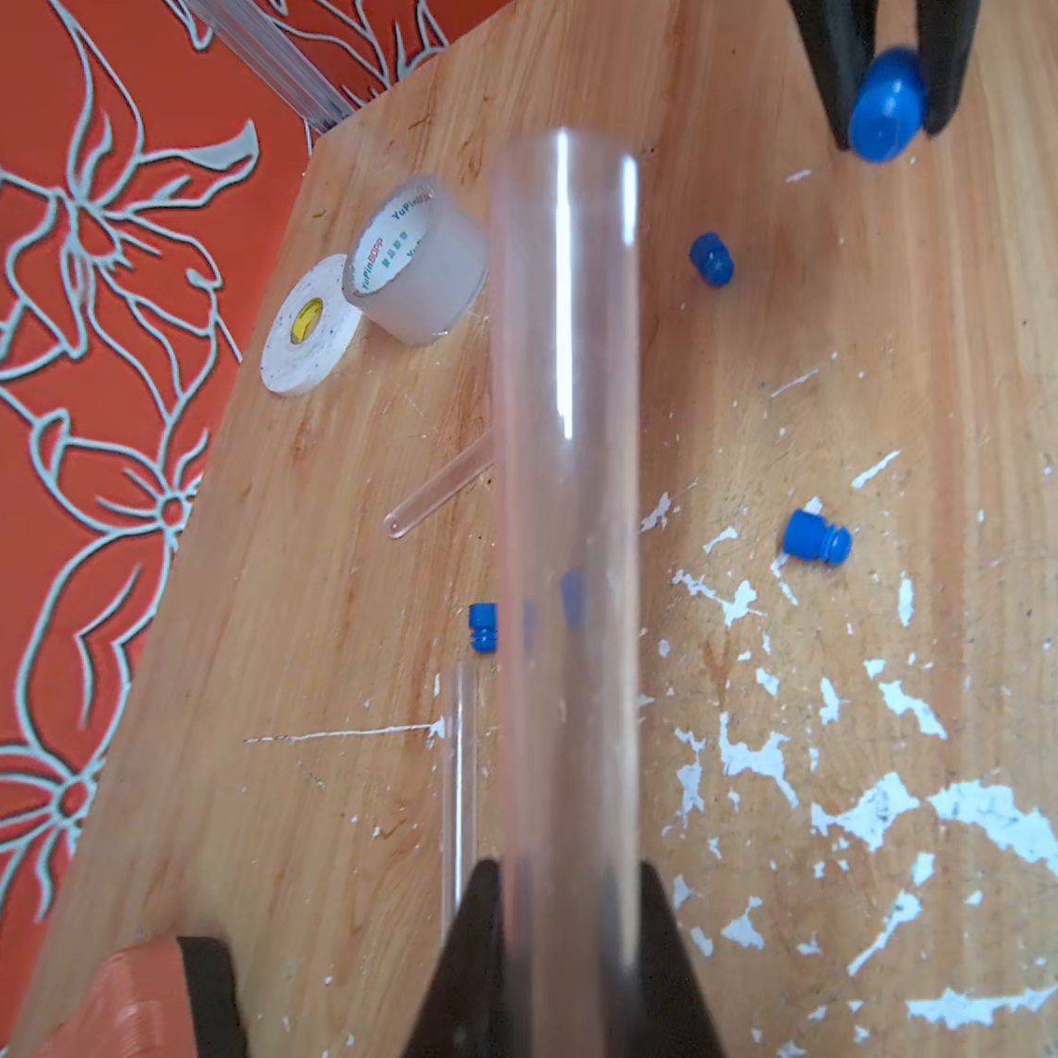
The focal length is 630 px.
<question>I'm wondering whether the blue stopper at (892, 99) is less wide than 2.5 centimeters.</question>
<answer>Yes.</answer>
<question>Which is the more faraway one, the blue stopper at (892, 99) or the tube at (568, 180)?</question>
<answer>blue stopper</answer>
